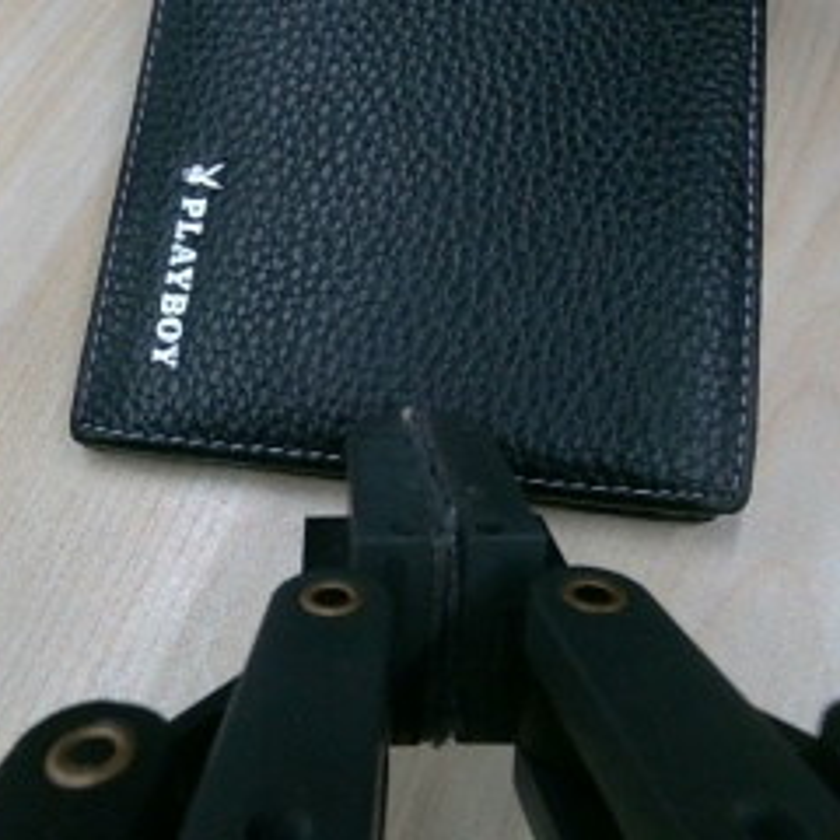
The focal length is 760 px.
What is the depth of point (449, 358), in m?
0.107
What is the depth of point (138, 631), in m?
0.110
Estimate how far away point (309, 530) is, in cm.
8.6
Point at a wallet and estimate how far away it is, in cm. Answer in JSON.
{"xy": [432, 225], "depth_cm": 11.9}
